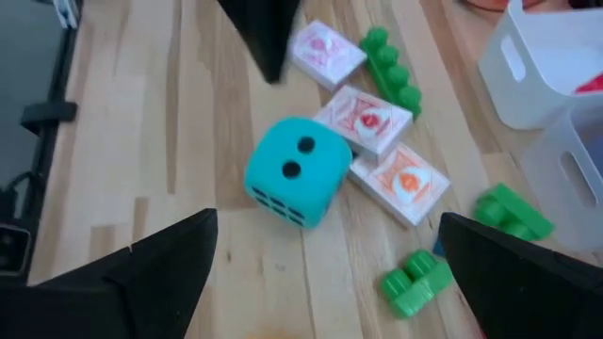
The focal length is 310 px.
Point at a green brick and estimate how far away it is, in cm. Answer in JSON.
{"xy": [503, 211], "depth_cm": 30.8}
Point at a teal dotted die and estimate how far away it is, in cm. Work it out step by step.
Pixel: (300, 160)
Edges: (257, 147), (337, 189)
Span in the image = sqrt((337 - 257)**2 + (189 - 147)**2) = 90 px
Physical span ~ 8.0 cm
Depth = focal length * physical span / span in the image = 310 * 8.0 / 90 = 27.6 cm
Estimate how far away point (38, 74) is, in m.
0.39
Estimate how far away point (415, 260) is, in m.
0.29
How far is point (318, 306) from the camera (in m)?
0.29
